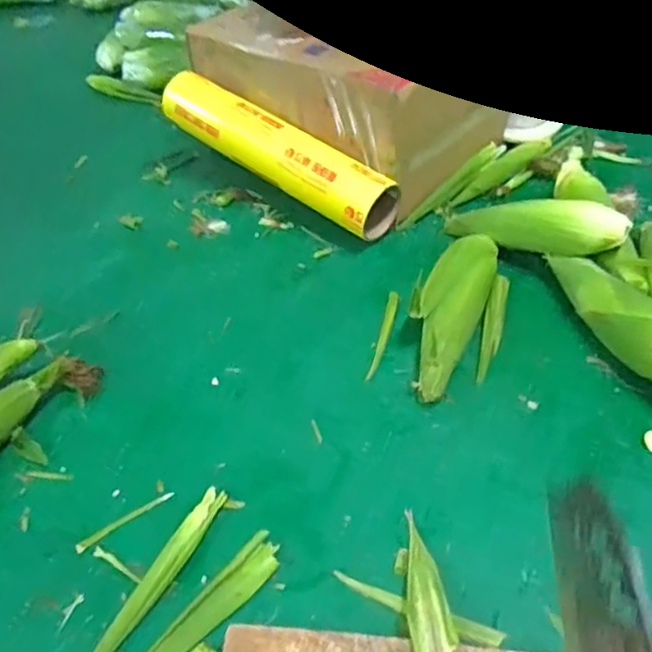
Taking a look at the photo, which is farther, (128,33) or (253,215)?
(128,33)

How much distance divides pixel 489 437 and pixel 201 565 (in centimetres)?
30.7

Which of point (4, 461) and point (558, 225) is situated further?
point (558, 225)

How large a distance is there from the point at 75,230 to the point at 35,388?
38.2cm

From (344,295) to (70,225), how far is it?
486 mm

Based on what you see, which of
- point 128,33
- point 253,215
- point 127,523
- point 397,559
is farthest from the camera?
point 128,33

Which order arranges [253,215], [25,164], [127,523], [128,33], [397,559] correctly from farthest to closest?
[128,33] → [25,164] → [253,215] → [127,523] → [397,559]

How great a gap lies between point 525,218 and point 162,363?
1.606ft

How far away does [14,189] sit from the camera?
1140 millimetres

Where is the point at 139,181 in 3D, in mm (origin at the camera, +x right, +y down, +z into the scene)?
(-313, -242, 1075)

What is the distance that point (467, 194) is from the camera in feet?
3.16

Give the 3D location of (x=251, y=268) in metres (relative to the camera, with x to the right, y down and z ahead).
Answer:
(-0.103, -0.079, 0.884)

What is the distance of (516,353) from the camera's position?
73.2 centimetres

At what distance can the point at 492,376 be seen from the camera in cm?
70.7

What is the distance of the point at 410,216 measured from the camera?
0.93m

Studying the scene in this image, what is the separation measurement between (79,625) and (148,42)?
4.024 ft

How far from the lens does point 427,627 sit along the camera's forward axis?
0.49 meters

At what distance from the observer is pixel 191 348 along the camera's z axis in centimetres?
77.6

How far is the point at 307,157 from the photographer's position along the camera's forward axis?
0.88 m

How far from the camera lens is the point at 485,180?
0.99m

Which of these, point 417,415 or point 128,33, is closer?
point 417,415

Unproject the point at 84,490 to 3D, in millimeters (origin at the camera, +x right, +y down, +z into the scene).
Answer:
(-245, 167, 646)

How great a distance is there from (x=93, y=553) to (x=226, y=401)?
20.8 cm
